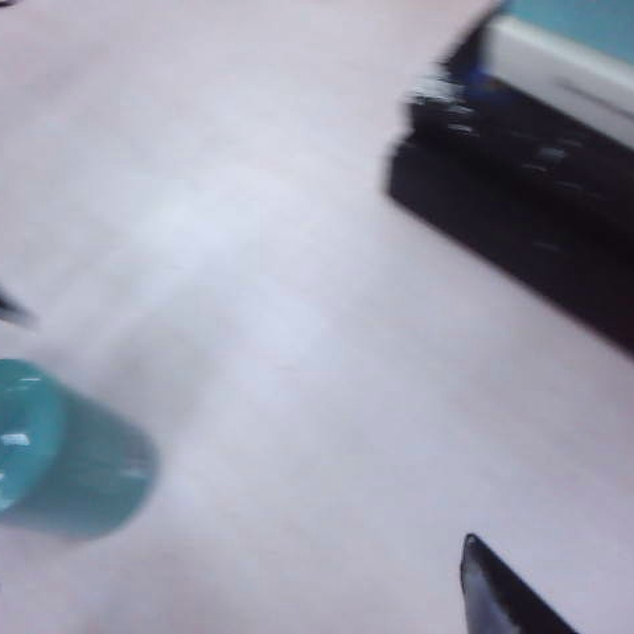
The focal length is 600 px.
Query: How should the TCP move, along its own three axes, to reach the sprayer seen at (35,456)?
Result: Left 64 millimetres, down 43 millimetres, forward 62 millimetres
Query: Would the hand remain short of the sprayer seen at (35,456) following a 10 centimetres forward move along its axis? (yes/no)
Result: No
